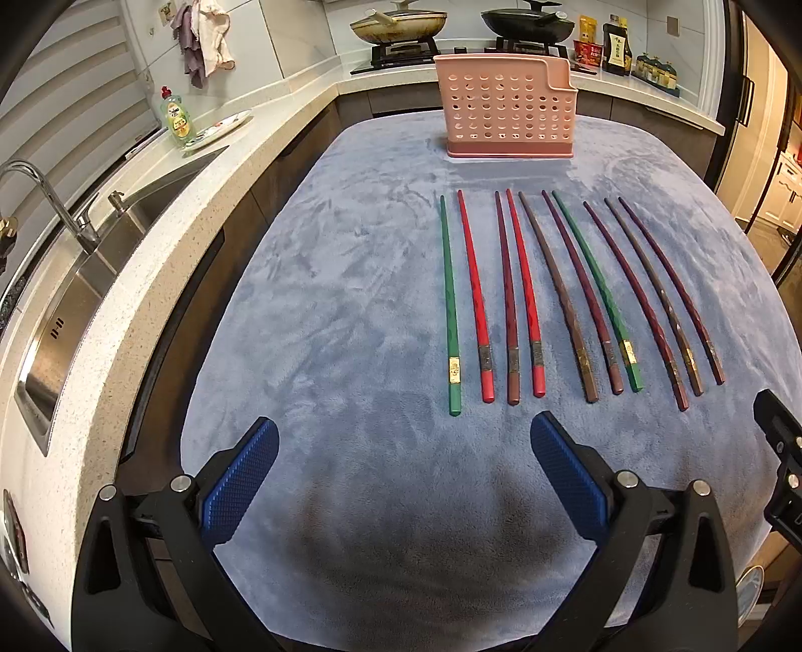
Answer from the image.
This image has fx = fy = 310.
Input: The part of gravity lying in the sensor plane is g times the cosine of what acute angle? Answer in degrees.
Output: 55
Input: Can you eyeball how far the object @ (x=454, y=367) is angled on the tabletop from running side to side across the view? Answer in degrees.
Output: 88
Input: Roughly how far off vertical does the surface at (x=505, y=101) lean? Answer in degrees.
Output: 0
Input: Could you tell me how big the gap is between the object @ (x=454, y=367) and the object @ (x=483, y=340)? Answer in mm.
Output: 13
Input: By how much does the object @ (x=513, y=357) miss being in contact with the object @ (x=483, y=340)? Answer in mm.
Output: 10
